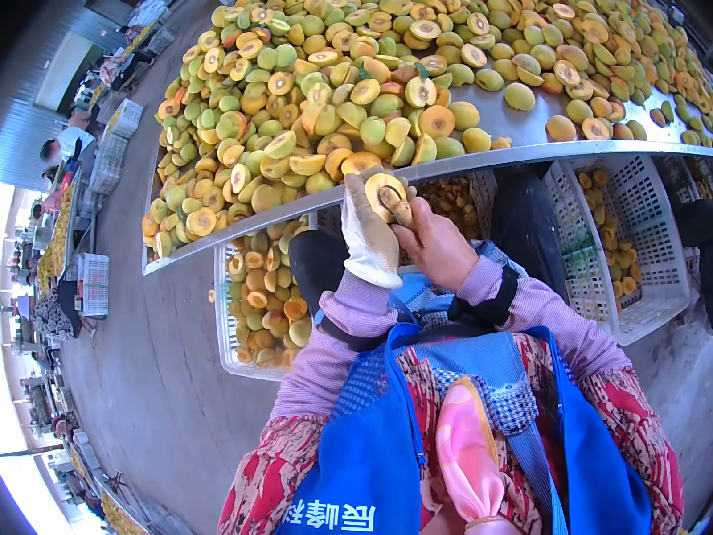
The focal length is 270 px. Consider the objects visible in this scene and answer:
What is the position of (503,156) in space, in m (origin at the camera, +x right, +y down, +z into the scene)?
(0.232, -0.181, 0.367)

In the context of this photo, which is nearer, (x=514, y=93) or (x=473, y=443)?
(x=473, y=443)

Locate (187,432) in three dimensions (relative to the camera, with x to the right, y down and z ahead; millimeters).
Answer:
(-1050, 986, 1199)

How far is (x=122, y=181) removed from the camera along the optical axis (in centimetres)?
170.0

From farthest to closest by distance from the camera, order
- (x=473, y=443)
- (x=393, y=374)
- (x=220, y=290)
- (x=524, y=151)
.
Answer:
(x=220, y=290) > (x=524, y=151) > (x=393, y=374) > (x=473, y=443)

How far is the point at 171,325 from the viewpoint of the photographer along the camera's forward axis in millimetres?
1238

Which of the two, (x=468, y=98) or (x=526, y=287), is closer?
(x=526, y=287)

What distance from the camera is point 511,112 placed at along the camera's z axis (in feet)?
1.34

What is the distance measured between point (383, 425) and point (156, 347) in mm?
1697

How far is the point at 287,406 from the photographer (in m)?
0.27

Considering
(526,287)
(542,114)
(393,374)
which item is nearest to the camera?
(393,374)

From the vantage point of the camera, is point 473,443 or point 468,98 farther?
point 468,98

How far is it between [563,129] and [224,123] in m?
0.73

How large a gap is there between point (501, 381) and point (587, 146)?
0.43 metres

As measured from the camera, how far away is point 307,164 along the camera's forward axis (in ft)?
1.50

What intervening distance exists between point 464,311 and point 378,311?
103 millimetres

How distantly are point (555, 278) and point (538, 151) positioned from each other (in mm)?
209

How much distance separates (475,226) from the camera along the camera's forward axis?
763 mm

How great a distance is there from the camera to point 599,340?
0.658 ft

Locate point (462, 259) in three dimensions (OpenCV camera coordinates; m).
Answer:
(0.112, -0.009, 0.274)

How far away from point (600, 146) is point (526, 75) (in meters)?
0.20

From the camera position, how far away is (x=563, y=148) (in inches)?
13.07

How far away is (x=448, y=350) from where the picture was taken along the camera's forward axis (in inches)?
9.05
